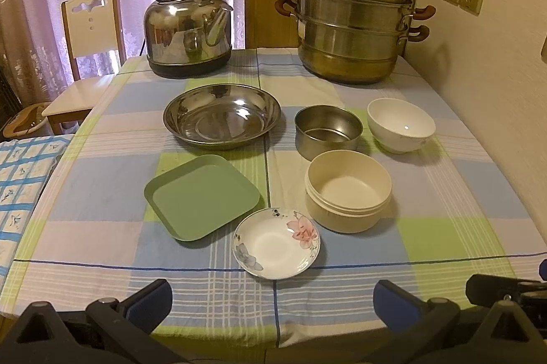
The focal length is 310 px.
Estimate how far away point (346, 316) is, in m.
0.316
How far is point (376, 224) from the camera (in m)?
0.402
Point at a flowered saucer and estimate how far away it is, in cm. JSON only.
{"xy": [276, 244], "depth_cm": 37.6}
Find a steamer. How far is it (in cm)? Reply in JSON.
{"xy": [354, 27], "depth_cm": 55.9}
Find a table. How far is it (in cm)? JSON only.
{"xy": [468, 201], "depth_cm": 43.4}
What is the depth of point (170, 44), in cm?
62.1
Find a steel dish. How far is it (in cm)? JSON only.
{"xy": [222, 116], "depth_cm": 56.0}
